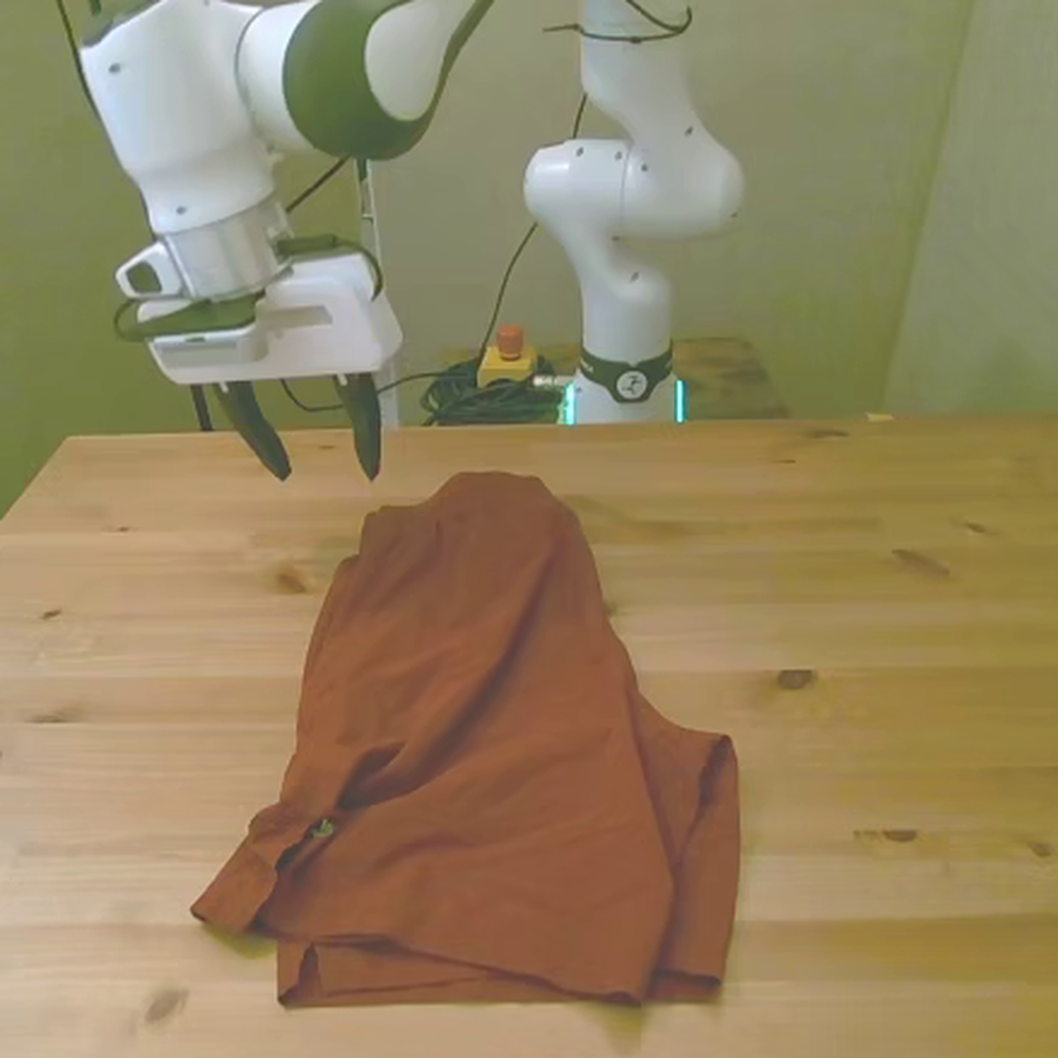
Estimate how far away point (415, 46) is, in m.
0.585
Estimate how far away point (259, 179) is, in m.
0.631
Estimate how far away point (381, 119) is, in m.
0.577
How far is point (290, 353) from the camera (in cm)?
68.1
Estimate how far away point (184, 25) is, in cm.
56.9
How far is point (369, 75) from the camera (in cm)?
56.3
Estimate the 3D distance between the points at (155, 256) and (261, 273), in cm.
7.5
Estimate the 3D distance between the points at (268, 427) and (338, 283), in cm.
18.0
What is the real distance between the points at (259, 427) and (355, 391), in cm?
10.4
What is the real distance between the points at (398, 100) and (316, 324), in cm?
15.9
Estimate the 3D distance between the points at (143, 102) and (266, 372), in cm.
20.1
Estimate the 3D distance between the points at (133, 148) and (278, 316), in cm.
14.0
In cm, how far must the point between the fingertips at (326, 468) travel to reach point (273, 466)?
4.4
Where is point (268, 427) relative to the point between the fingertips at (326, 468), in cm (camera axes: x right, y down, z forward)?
-4.6, -3.3, -0.5
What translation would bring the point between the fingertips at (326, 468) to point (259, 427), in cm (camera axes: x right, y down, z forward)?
-5.1, -3.2, -1.6
